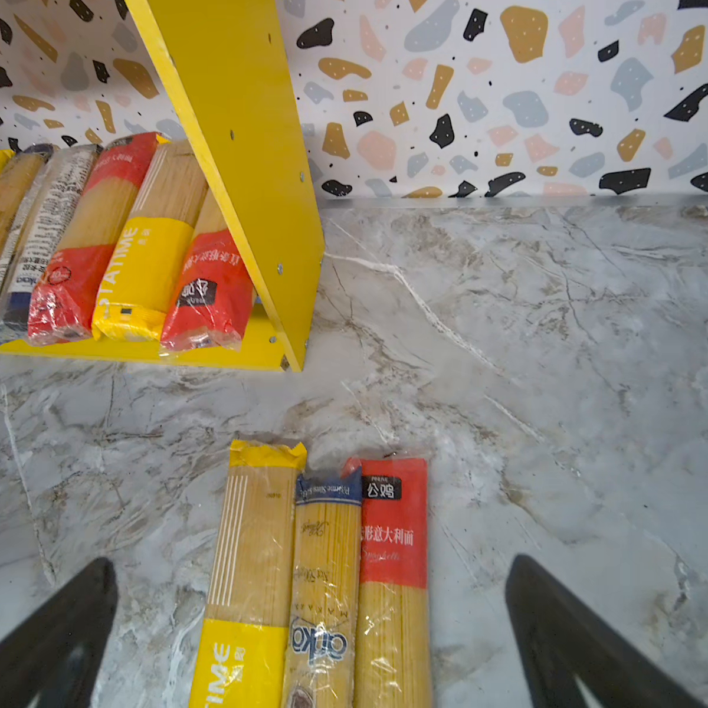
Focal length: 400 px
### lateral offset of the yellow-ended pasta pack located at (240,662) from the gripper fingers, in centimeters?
Left 5.9 centimeters

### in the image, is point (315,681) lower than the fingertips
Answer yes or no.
Yes

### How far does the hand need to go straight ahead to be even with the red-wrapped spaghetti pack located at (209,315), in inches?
9.8 inches

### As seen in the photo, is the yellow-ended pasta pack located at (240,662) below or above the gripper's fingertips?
Below

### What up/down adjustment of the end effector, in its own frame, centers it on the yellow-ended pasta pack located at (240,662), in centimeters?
Down 28.8 centimeters

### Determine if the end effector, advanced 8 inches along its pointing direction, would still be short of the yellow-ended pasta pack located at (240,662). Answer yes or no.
No

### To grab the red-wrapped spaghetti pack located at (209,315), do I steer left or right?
Left

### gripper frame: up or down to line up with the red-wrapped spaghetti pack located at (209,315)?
Down

